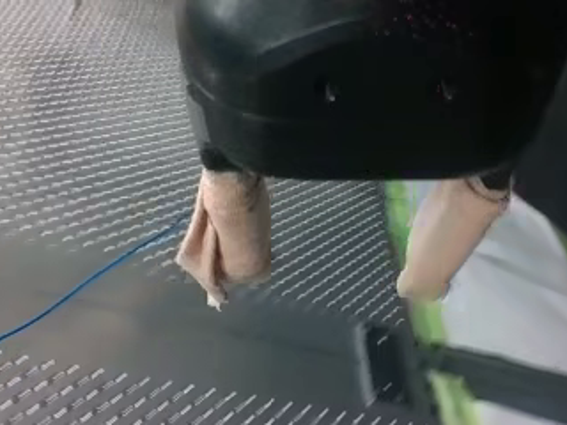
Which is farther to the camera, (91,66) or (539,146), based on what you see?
(539,146)

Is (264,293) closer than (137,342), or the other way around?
(137,342)

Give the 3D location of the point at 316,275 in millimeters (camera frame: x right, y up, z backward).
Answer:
(41, -80, -677)

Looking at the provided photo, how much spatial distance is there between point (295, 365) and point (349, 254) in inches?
8.50

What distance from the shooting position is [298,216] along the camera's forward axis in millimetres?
748

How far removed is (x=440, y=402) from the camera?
610 mm

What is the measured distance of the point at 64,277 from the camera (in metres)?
0.530

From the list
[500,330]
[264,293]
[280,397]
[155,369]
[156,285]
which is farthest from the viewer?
[500,330]

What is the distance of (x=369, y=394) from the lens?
0.577 meters

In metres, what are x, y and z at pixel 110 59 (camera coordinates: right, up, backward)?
(-0.252, 0.224, -0.813)

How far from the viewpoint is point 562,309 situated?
0.876 m

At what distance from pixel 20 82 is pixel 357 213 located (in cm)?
48.2

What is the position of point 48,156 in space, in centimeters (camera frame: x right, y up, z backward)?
(-26.6, 6.3, -63.3)

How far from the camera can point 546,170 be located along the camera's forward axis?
1.119 metres

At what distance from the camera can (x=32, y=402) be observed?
435 mm

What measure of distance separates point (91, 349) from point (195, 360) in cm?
9.5

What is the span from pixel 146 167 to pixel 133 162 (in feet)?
0.052

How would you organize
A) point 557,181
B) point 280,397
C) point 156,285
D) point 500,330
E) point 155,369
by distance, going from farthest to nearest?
point 557,181 > point 500,330 > point 156,285 > point 280,397 > point 155,369

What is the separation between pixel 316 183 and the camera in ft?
2.712

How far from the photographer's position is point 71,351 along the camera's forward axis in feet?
1.572

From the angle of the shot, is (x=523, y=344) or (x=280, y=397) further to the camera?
(x=523, y=344)

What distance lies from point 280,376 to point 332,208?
31.3 centimetres

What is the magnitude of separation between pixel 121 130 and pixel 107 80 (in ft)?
0.352
